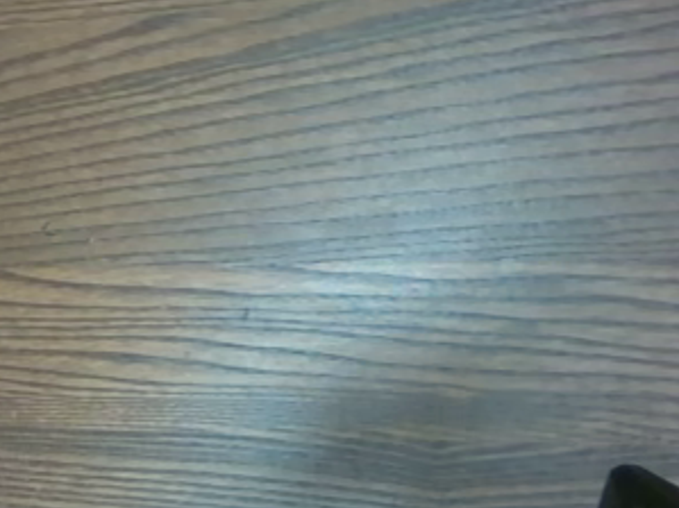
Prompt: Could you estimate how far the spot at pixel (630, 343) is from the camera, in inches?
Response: ~12 inches

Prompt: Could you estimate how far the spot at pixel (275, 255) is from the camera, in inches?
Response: ~13 inches

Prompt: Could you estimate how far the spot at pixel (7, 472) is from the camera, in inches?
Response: ~13 inches

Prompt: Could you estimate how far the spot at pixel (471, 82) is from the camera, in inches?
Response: ~13 inches

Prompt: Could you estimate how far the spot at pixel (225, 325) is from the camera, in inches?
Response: ~13 inches

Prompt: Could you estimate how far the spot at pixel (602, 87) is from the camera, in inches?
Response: ~12 inches

